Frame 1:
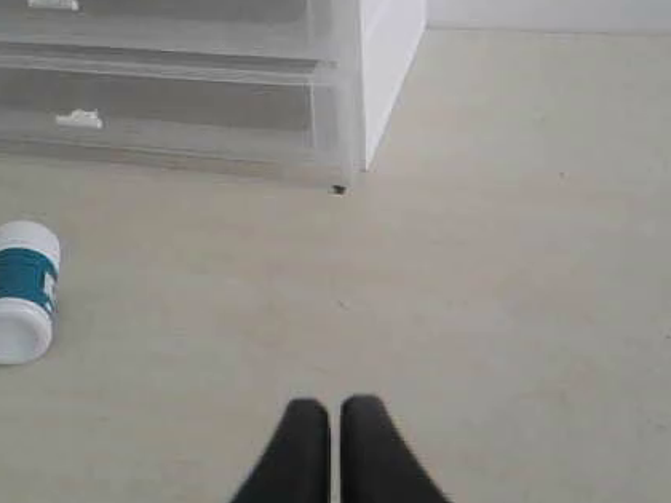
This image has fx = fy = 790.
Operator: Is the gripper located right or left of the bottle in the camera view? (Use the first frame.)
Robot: right
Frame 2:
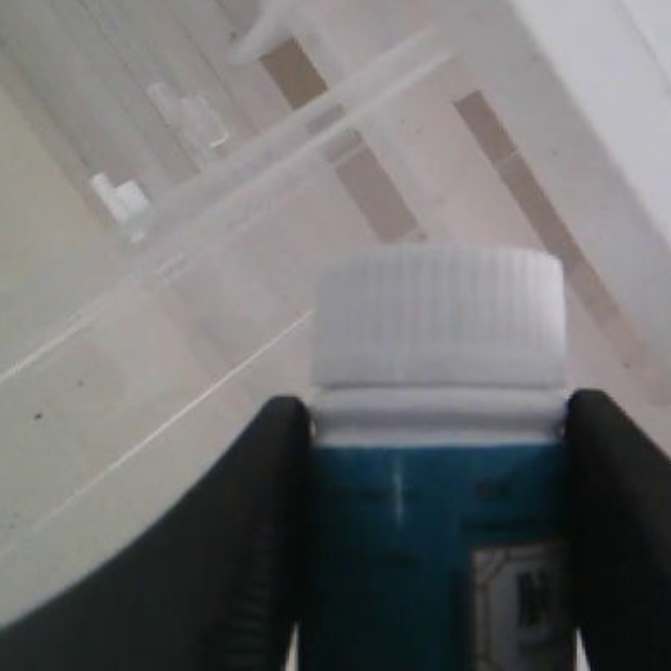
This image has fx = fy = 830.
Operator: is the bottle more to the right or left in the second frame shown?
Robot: right
